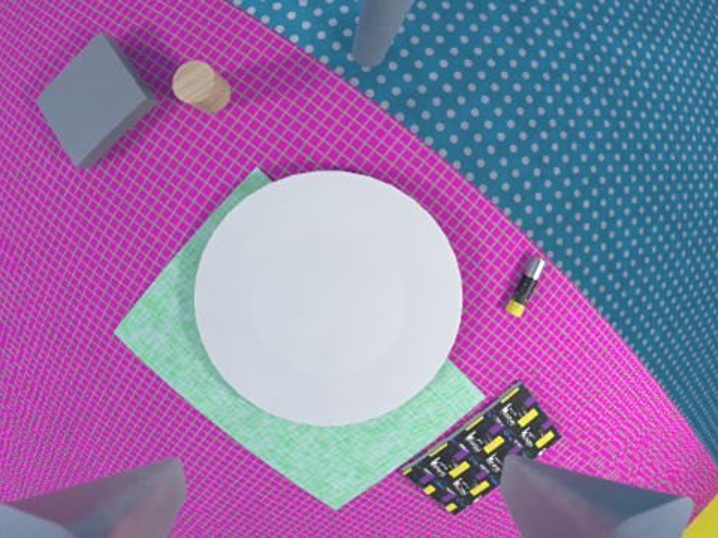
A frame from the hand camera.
Question: closest to cam between point (x=690, y=298) and the battery at pixel (x=525, y=286)?
Answer: battery at pixel (x=525, y=286)

Question: Is it the cylinder at pixel (x=201, y=87) or the plate at pixel (x=328, y=298) that's closer to the camera?
Answer: cylinder

Question: Report the depth value at the box at pixel (x=94, y=100). Use cm.
Answer: 31.1

Question: Which is nearest the camera out of point (x=708, y=212) and the book at pixel (x=483, y=449)?
Answer: book at pixel (x=483, y=449)

Question: Is point (x=651, y=383) in excess of 30 centimeters from the lens?
Answer: Yes

Question: Okay, point (x=588, y=471) versus point (x=123, y=215): which one's closer to the camera?
Answer: point (x=123, y=215)

Question: please estimate depth for point (x=91, y=350)
Use cm.
Answer: 39.9

